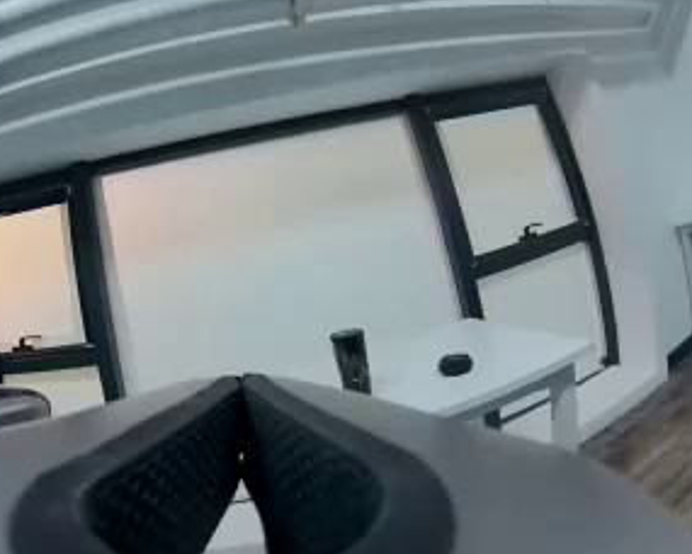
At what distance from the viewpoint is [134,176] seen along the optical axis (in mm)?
1518

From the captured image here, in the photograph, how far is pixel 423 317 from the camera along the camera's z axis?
1.86 meters

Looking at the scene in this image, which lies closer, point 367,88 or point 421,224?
point 367,88

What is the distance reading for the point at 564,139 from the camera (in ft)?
6.67

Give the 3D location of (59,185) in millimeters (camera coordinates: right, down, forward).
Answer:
(-1354, -394, 1362)

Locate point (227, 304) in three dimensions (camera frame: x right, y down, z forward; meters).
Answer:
(-0.533, 0.140, 1.636)

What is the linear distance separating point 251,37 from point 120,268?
3.972ft

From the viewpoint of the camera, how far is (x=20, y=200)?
1.31 meters

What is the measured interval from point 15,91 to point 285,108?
1203mm

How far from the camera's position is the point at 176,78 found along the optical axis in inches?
49.12

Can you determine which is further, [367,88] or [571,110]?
[571,110]

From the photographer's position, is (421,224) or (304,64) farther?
(421,224)

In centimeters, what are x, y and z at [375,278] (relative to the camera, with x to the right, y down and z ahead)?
(13.8, 0.7, 179.9)

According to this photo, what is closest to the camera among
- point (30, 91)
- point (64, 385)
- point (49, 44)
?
point (49, 44)

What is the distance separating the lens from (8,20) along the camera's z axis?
0.61 metres

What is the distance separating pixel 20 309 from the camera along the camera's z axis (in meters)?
1.37

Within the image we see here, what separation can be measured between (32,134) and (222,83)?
875 mm

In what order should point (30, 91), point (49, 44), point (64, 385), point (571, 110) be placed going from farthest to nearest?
1. point (571, 110)
2. point (64, 385)
3. point (30, 91)
4. point (49, 44)

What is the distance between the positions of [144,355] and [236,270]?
59.7 centimetres

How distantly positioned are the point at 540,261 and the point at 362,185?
42.05 inches

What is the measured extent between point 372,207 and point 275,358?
845 millimetres

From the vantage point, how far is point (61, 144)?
1148 millimetres

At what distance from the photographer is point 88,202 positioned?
1.41 meters
